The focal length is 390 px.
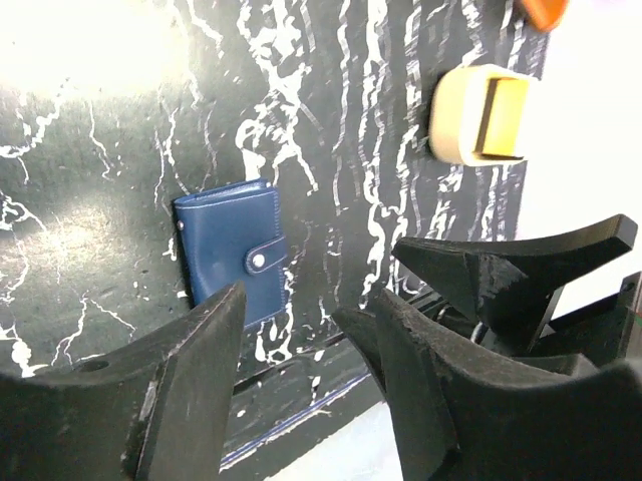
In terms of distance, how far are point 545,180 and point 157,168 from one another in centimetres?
64.8

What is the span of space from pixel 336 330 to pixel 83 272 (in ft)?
0.820

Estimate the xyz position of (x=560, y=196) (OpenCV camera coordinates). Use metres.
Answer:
(0.413, -0.078, 0.653)

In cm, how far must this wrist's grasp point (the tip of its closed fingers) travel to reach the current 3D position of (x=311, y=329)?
24.2

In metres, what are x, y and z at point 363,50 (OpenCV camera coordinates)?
(0.043, -0.166, 0.337)

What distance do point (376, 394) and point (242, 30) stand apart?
0.425 metres

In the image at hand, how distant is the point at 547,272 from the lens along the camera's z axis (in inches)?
7.83

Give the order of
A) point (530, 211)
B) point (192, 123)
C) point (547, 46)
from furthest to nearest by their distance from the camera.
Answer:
point (530, 211) > point (547, 46) > point (192, 123)

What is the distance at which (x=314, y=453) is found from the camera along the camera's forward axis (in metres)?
0.436

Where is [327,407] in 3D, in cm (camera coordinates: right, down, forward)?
(1.5, 17.9, 42.8)

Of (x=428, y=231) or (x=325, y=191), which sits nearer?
(x=325, y=191)

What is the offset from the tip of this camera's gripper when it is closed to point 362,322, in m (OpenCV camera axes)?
(0.026, 0.021, 0.049)

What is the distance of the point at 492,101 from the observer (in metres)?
0.464

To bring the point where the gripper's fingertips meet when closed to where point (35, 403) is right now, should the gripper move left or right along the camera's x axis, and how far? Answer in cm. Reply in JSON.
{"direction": "left", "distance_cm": 3.0}

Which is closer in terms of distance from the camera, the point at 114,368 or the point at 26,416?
the point at 26,416

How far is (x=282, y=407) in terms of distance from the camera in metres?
0.383

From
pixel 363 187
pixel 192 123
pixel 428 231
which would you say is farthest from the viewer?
pixel 428 231

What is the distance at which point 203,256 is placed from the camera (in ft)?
0.871

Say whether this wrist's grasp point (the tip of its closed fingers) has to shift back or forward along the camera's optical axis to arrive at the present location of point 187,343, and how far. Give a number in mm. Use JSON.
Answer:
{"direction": "back", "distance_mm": 60}

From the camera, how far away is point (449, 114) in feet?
1.307

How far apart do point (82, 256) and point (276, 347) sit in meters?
0.184

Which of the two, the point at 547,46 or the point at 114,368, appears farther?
the point at 547,46

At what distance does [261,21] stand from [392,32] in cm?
14.5

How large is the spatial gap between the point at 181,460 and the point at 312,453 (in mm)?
397

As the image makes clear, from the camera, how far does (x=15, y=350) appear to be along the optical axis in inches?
8.58

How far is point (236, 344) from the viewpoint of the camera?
13.8 cm

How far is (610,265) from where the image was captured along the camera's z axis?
62.0cm
